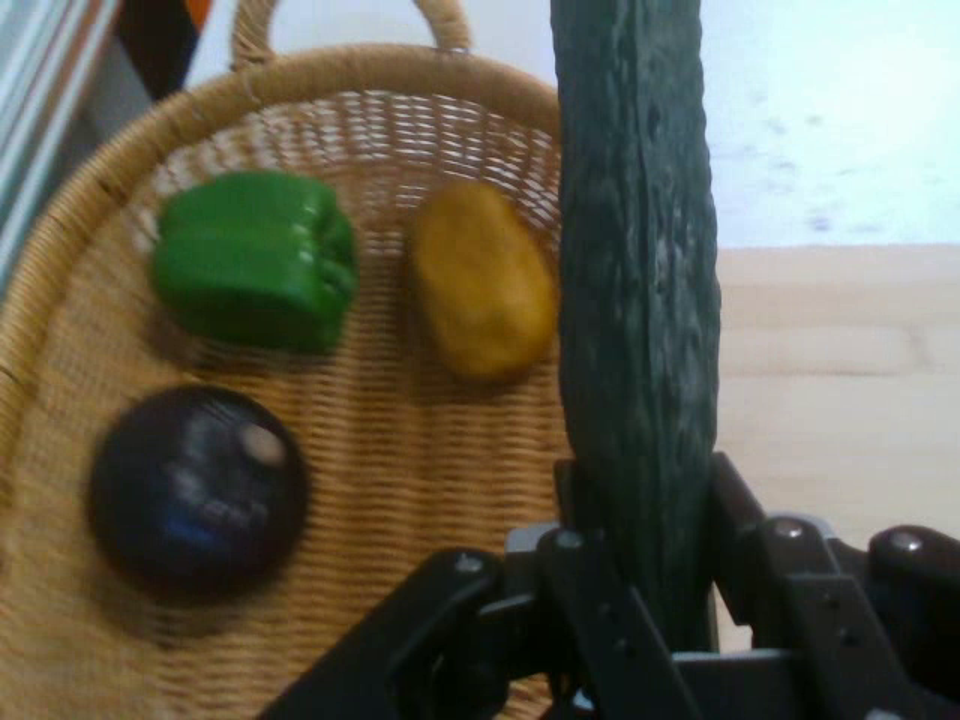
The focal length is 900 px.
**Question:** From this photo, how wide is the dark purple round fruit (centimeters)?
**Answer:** 7.7 cm.

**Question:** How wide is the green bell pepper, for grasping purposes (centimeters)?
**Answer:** 8.4 cm.

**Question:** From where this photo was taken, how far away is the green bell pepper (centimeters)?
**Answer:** 36.9 cm.

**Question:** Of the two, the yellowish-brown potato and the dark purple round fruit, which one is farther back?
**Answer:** The yellowish-brown potato.

